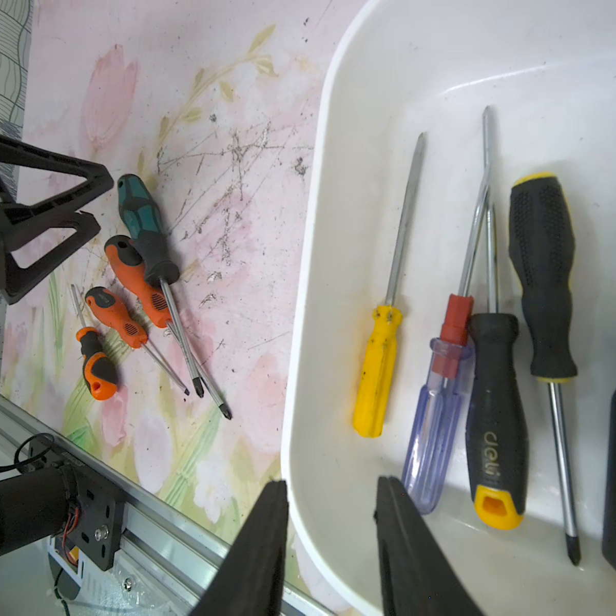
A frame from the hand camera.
If a robot cleared objects in order of distance from the camera, farthest first, would the yellow-handled screwdriver at 382,345 be cleared before the stubby orange screwdriver at 108,309? no
To touch the stubby orange screwdriver at 108,309, would the camera have to travel farther than the yellow-handled screwdriver at 382,345 is from it? yes
Would shifting the stubby orange screwdriver at 108,309 a little to the left in the picture bring it closer to the yellow-handled screwdriver at 382,345 there? no
To remove the stubby orange screwdriver at 108,309 from the shot by discarding one half, left or right, which half goes? left
